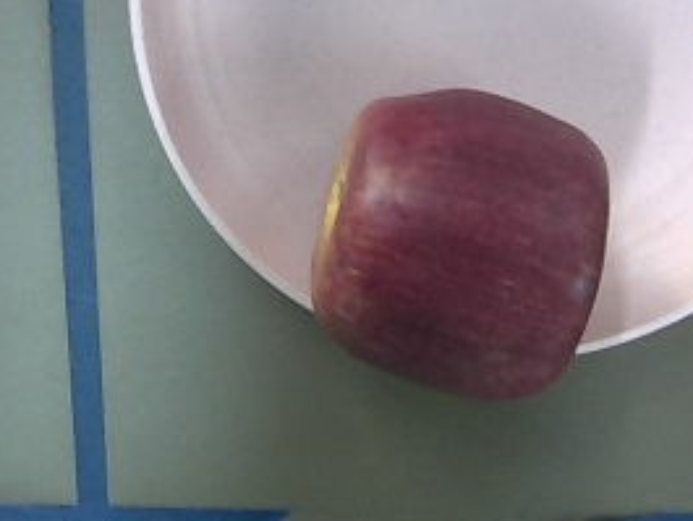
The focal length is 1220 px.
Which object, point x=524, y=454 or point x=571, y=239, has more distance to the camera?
Measured from the camera, the farther of point x=524, y=454 and point x=571, y=239 is point x=524, y=454.

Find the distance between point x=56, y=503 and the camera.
Seen from the camera, point x=56, y=503 lies at a depth of 0.392 metres.

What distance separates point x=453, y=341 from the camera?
The depth of point x=453, y=341 is 0.285 metres.

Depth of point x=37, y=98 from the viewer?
The depth of point x=37, y=98 is 0.347 metres.

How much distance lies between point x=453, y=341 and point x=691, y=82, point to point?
The vector from point x=453, y=341 to point x=691, y=82 has a length of 0.111 metres.

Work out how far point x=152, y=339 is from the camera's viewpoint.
The camera's distance to point x=152, y=339 comes out to 0.372 metres.

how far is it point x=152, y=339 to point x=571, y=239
Straight-line distance, point x=152, y=339 to point x=571, y=239: 0.147 metres.

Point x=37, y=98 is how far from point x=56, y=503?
Between point x=56, y=503 and point x=37, y=98, the distance is 0.133 metres.

